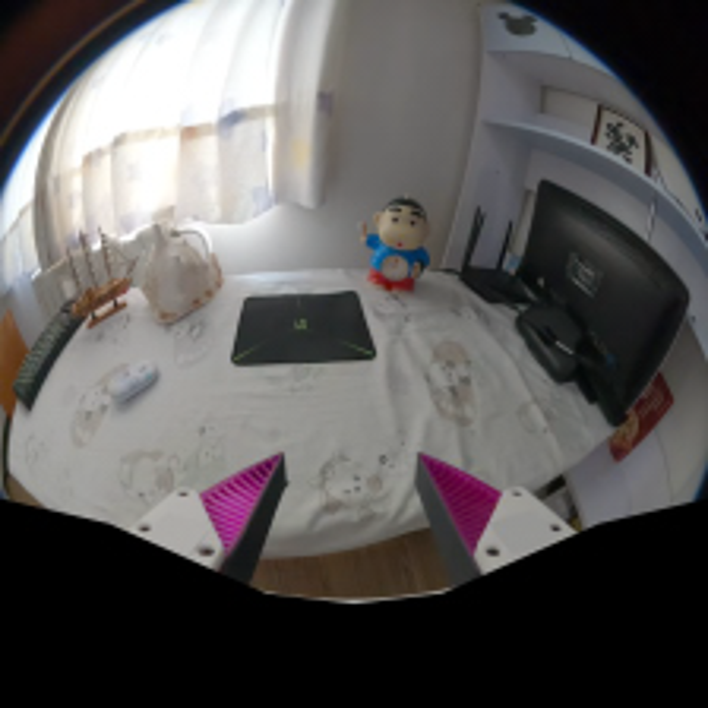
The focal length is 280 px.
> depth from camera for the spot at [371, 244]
61.3 cm.
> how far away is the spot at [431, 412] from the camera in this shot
41.0 cm.
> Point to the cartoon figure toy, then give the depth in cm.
[399, 241], 53.8 cm
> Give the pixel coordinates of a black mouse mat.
[305, 323]
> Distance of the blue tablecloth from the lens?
Blue tablecloth not visible.
